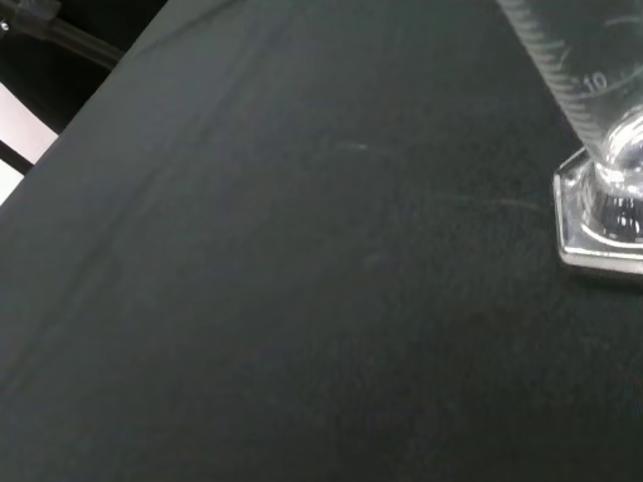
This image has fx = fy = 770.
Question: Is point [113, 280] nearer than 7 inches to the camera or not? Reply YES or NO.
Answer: NO

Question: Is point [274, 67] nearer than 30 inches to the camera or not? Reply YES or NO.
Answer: YES

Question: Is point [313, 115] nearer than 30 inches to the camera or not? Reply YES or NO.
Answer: YES

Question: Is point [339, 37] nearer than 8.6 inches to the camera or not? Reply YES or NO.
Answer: NO

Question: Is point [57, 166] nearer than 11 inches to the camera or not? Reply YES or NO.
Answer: NO

